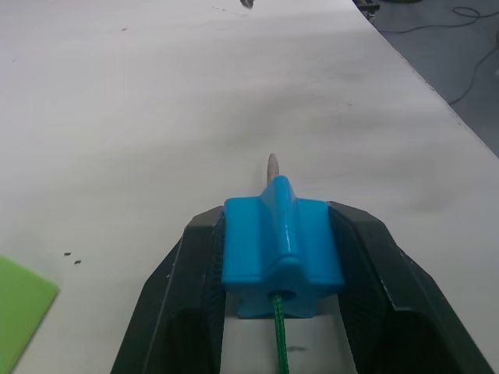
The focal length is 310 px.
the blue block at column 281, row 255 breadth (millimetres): 30
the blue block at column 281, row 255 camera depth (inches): 2.7
